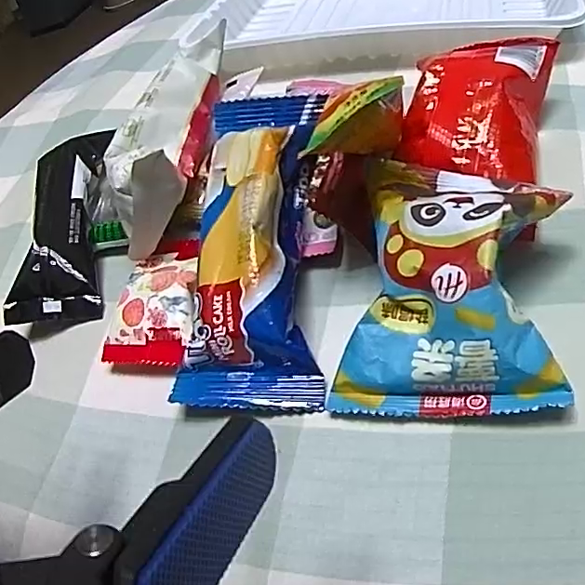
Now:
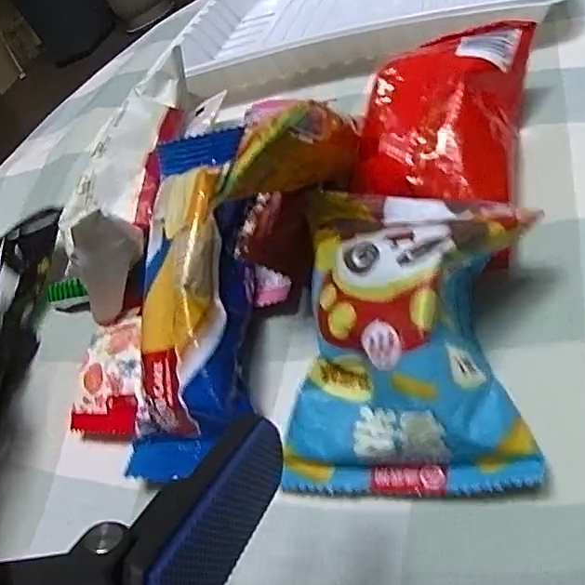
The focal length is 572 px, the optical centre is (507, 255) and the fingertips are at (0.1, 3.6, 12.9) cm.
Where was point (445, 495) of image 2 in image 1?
[488, 417]
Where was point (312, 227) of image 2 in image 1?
[370, 188]
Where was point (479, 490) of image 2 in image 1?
[518, 412]
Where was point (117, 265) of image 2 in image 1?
[163, 208]
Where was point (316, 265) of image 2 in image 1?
[381, 218]
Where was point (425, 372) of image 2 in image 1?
[487, 306]
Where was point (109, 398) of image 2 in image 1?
[149, 331]
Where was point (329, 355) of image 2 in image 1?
[393, 294]
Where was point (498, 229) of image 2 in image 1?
[542, 202]
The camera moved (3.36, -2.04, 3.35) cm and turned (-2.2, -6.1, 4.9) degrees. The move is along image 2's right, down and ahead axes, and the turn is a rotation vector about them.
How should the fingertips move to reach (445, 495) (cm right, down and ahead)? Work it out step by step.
Same point in image 1: (488, 417)
Lens distortion: large, but it mostly cancels out here
With the camera's turn undone = (488, 417) rotated by (2.2, 6.1, -4.9) degrees = (562, 392)
Shift in x = 562 - 445 = 117 px
Pixels from centre = 562 - 507 = 55 px
Depth = (focal length * move right - pixels from centre * move ahead) / shift = (572 * 3.36 - 55 * 3.35) / 117 = (1921.92 - 184.25) / 117 = 1737.67 / 117 = 14.9 cm
Right of the camera ≈ -1.7 cm
Down from the camera ≈ 6.7 cm
From the fingertips = (right, down, depth) - fingertips = (-1.7, 6.7, 14.9) - (0.1, 3.6, 12.9) = (-1.8, 3.1, 2.0) cm
Between the fingers? no
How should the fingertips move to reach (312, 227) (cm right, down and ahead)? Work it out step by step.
Same point in image 1: (370, 188)
Lens distortion: small
With the camera's turn undone = (370, 188) rotated by (2.2, 6.1, -4.9) degrees = (426, 176)
Shift in x = 426 - 312 = 114 px
Pixels from centre = 426 - 507 = -81 px
Depth = (focal length * move right - pixels from centre * move ahead) / shift = (572 * 3.36 - (-81) * 3.35) / 114 = (1921.92 - (-271.35)) / 114 = 2193.27 / 114 = 19.2 cm
Right of the camera ≈ -6.9 cm
Down from the camera ≈ -1.0 cm
From the fingertips = (right, down, depth) - fingertips = (-6.9, -1.0, 19.2) - (0.1, 3.6, 12.9) = (-7.0, -4.6, 6.3) cm
Between the fingers? no
